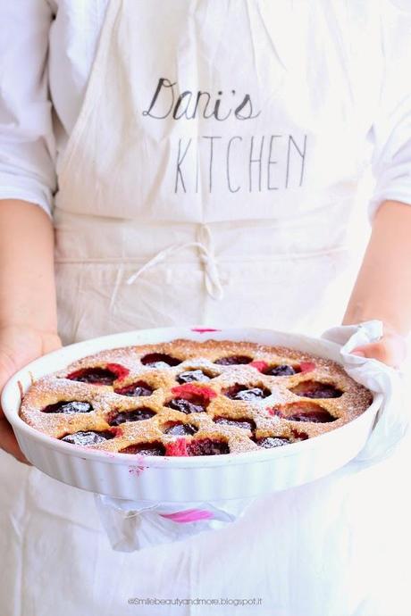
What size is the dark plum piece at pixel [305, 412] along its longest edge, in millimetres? 47
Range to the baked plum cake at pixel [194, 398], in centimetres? 90.8
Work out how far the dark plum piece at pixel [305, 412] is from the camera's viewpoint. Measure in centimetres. 88.9
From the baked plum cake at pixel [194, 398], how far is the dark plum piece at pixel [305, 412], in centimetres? 8.4
